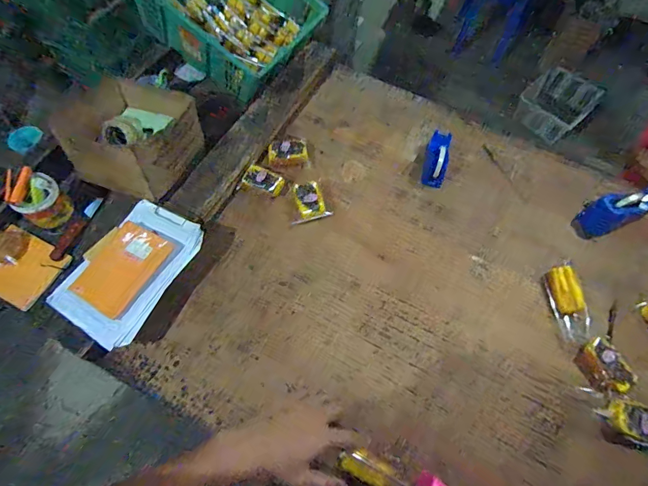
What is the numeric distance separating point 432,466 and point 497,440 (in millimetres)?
165

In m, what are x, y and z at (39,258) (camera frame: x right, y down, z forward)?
(-0.741, 0.040, 0.995)

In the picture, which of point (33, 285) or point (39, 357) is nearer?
point (39, 357)

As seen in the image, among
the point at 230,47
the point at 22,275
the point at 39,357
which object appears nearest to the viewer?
the point at 39,357

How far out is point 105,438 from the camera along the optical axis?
31.26 inches

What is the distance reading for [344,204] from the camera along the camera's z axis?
45.12 inches

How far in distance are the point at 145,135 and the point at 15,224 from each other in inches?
15.58

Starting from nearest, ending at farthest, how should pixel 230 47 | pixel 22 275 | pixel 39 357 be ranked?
pixel 39 357 → pixel 22 275 → pixel 230 47

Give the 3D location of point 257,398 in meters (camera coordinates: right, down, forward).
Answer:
(-0.149, 0.350, 0.858)

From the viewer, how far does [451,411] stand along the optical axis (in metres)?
0.876

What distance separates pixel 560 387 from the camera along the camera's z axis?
2.966 feet

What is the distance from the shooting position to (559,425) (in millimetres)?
868

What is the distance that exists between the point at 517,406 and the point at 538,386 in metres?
0.077

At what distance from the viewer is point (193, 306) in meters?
0.954

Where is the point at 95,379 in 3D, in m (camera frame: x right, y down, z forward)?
(-0.506, 0.303, 0.845)

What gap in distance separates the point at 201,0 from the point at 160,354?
1105 mm

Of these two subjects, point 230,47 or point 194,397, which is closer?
point 194,397

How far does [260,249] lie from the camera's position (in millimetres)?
1047

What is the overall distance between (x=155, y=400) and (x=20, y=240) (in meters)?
0.543

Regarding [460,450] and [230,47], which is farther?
[230,47]

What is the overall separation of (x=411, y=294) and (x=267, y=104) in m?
0.757

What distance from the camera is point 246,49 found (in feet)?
4.101

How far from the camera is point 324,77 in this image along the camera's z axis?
51.89 inches
